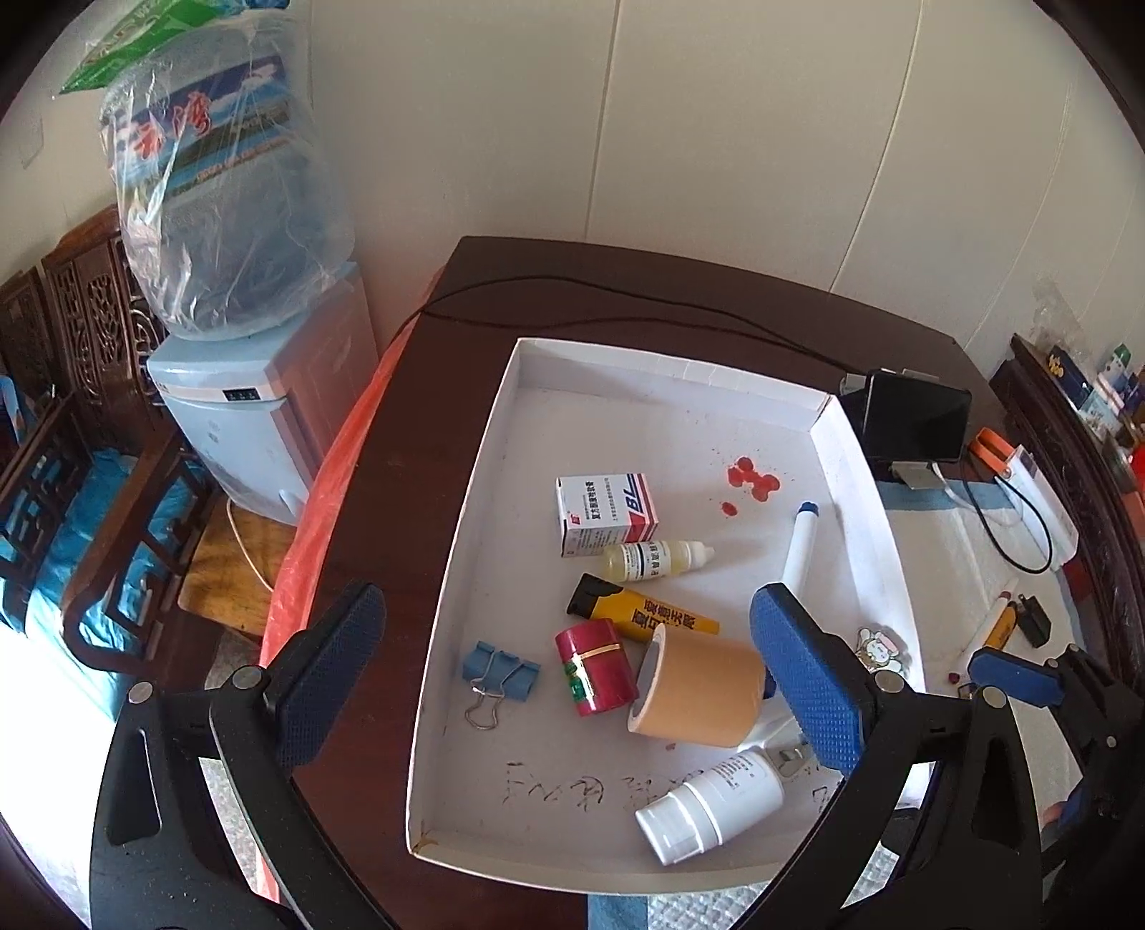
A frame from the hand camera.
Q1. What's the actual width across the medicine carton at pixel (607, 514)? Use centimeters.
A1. Something like 4.8 cm.

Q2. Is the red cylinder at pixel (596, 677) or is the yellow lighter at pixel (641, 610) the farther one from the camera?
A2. The yellow lighter is more distant.

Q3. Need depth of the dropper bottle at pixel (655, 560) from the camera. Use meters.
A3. About 0.219 m from the camera.

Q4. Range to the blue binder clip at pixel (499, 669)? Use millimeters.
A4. Looks like 190 mm.

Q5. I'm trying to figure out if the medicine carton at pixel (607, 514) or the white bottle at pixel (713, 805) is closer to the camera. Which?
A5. That's the white bottle.

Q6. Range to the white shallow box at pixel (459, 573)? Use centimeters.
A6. Somewhere near 19.8 cm.

